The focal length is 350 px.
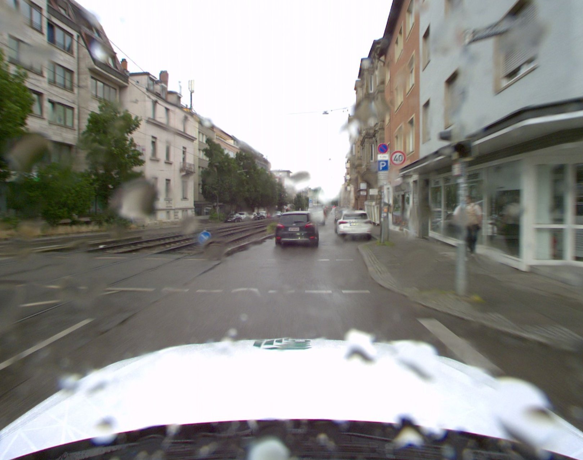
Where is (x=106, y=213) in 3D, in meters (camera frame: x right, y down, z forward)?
(-15.38, -1.39, 28.27)

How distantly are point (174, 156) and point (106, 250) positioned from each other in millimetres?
28228

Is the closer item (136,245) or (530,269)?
(530,269)

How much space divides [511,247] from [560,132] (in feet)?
10.8

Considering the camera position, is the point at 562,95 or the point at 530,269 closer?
the point at 562,95

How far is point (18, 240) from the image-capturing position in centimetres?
1877

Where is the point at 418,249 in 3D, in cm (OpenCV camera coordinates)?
(402, 57, 1138)

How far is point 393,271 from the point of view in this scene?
8.23 meters

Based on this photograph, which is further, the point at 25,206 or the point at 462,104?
the point at 25,206

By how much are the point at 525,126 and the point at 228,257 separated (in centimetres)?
881

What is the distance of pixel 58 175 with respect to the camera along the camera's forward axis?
21569mm

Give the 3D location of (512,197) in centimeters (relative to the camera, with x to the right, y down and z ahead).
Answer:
(475, -72, 774)

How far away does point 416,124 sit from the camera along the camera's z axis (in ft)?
56.4

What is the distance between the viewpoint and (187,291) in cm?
694

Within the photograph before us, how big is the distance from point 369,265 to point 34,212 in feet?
72.3

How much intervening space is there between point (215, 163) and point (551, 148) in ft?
163

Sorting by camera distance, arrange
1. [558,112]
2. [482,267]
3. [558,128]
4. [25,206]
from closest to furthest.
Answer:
[558,112], [558,128], [482,267], [25,206]

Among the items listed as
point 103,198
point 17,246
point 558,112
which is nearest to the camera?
point 558,112

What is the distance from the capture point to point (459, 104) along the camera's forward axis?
5647 millimetres

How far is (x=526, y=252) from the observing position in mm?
7401

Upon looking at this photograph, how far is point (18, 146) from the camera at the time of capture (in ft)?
55.6

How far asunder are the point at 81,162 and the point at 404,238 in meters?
28.1

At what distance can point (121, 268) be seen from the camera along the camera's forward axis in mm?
9476
